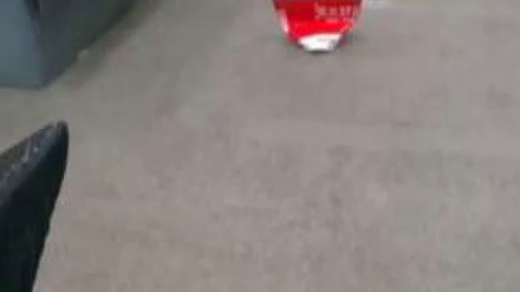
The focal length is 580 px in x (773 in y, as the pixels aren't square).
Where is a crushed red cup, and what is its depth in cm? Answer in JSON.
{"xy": [318, 12], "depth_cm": 97.8}
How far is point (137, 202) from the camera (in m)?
0.728
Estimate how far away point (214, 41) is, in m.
1.058
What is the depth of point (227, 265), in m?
0.626
